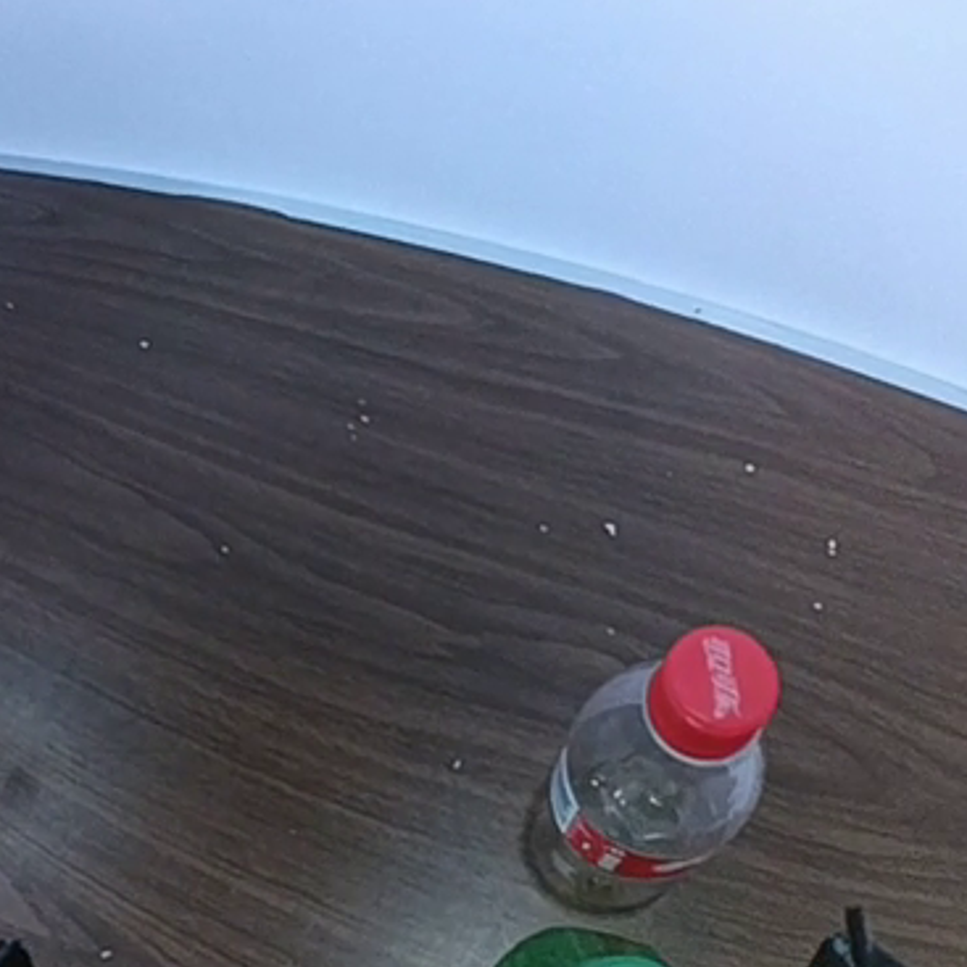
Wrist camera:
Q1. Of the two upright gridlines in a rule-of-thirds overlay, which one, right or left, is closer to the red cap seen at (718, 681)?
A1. Right.

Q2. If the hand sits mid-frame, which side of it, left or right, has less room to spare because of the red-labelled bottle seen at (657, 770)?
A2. Right.

